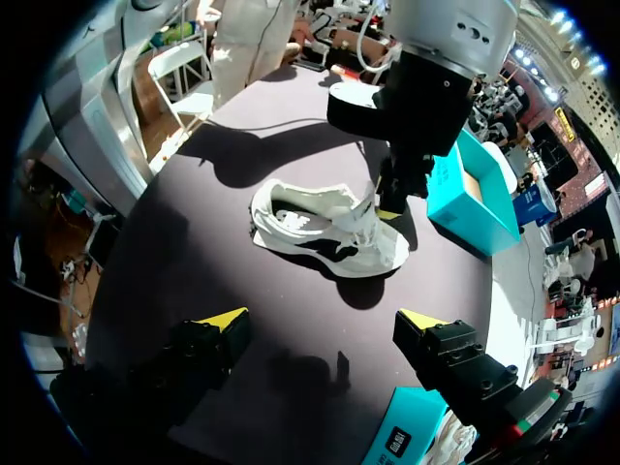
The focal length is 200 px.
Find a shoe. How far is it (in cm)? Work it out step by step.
Location: (358, 242)
Endpoints: (326, 266), (333, 186)
Size in pixels = sqrt((333 - 326)^2 + (266 - 186)^2) = 80 px
Real size: about 13.4 cm
Depth = focal length * real size / size in pixels = 200 * 13.4 / 80 = 33.5 cm
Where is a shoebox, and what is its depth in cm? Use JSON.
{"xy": [470, 202], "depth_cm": 37.5}
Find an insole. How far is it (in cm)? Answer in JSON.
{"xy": [297, 218], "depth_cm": 33.8}
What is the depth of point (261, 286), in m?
0.323
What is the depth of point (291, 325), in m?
0.312
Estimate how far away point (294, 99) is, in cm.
52.7
